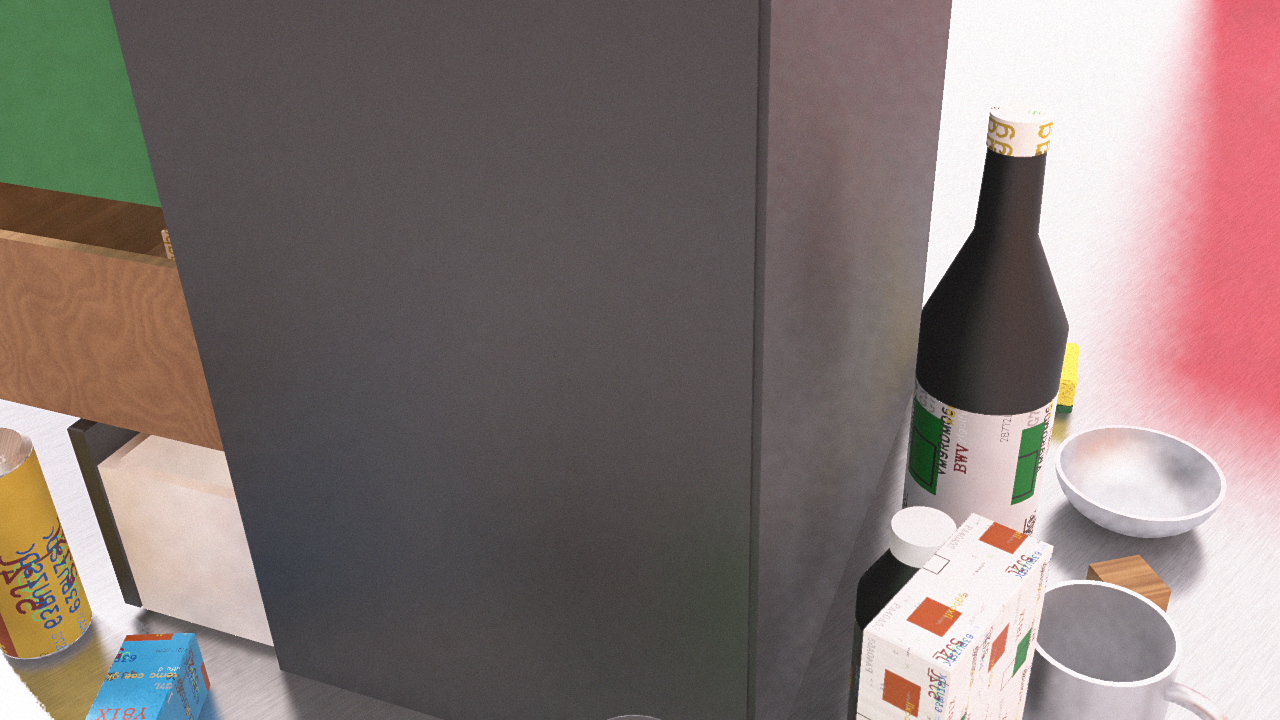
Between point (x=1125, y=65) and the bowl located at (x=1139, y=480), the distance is 0.920 meters.
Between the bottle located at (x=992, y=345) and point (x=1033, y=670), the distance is 0.162 meters.
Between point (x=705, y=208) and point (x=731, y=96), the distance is 0.045 meters.
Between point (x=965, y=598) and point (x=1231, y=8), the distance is 1.584 meters.
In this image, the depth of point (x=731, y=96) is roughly 0.424 meters.
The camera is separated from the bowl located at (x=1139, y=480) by 0.822 meters.
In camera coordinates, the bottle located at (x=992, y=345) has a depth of 0.620 meters.
